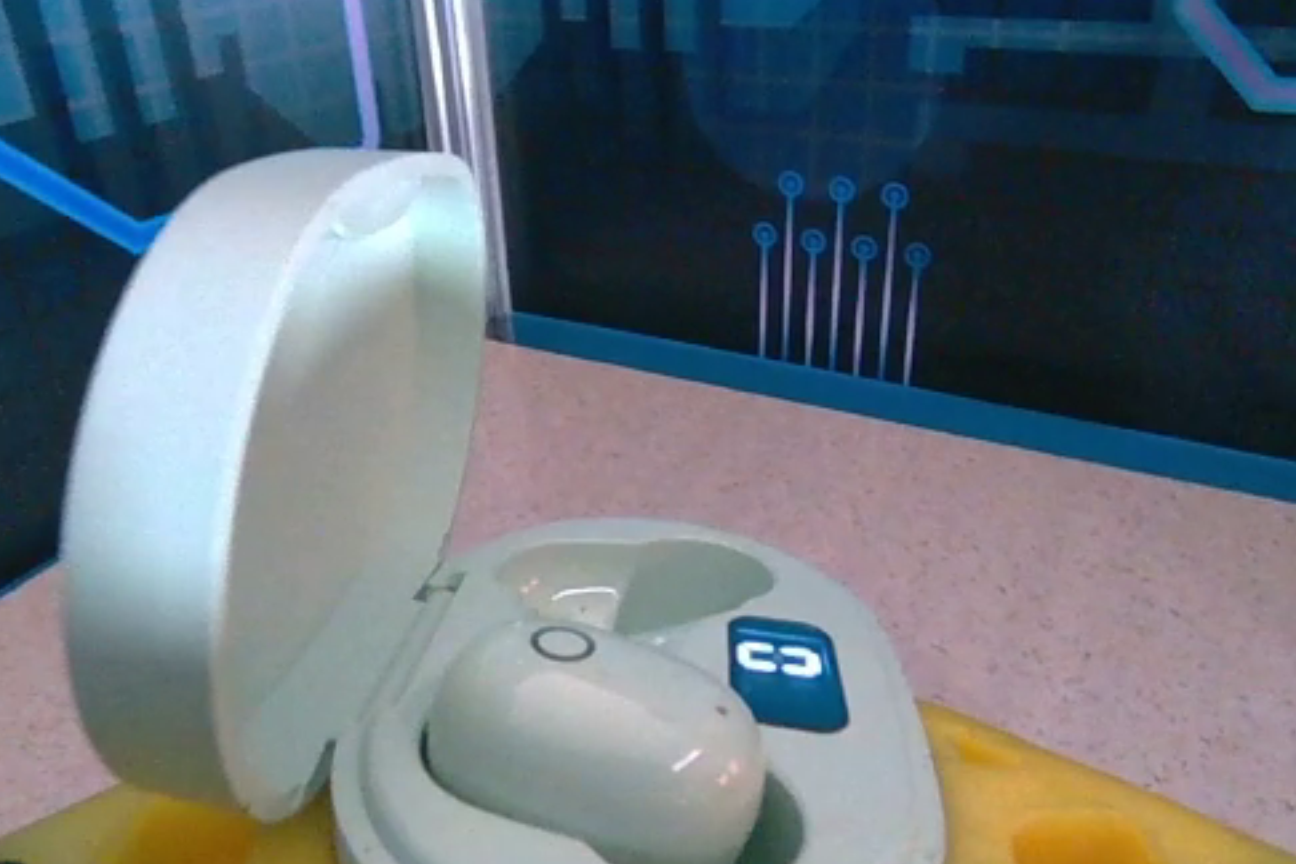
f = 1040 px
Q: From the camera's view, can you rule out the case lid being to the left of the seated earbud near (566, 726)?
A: No
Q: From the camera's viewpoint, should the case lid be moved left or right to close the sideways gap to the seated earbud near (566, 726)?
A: Right
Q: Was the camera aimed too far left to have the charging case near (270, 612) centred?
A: No
